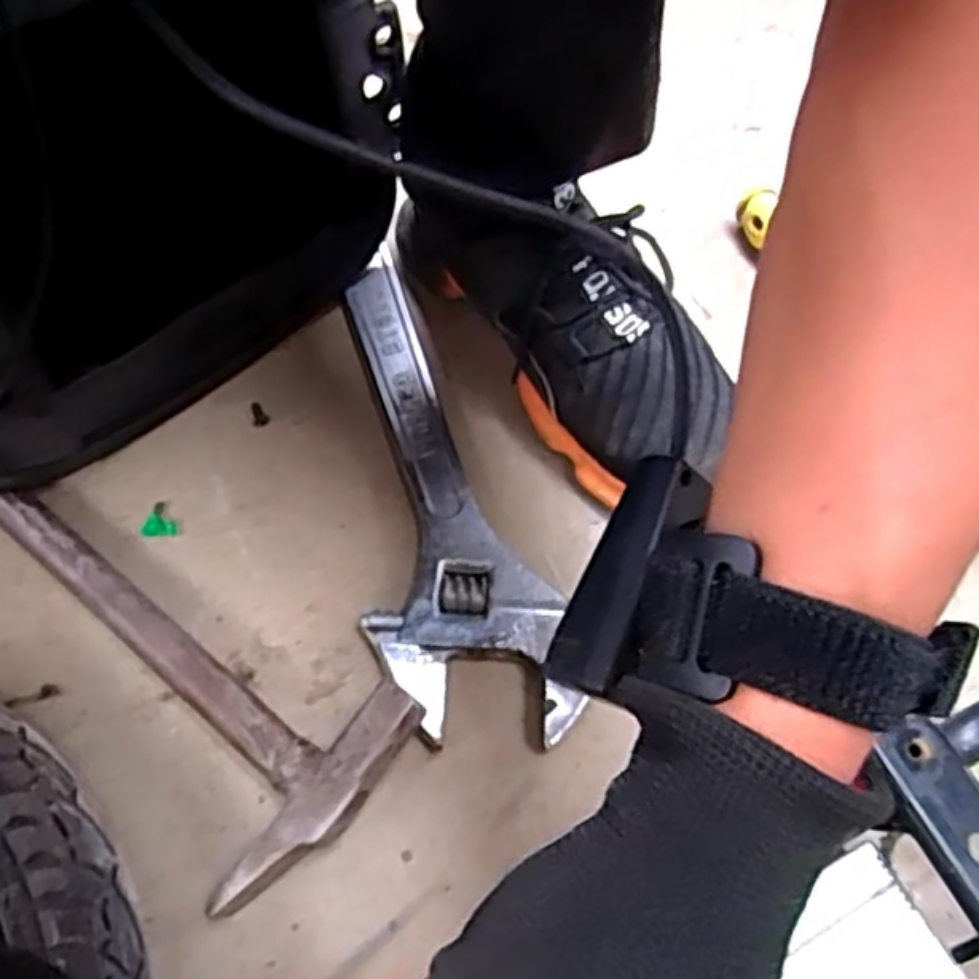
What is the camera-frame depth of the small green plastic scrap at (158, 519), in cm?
48.5
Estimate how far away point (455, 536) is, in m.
0.477
